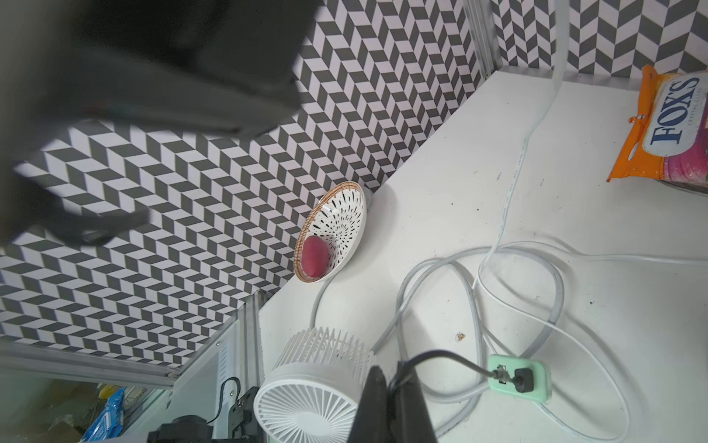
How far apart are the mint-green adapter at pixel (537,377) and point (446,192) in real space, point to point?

26.8 centimeters.

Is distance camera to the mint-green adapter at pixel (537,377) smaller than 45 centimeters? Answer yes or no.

Yes.

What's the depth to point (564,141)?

33.9 centimeters.

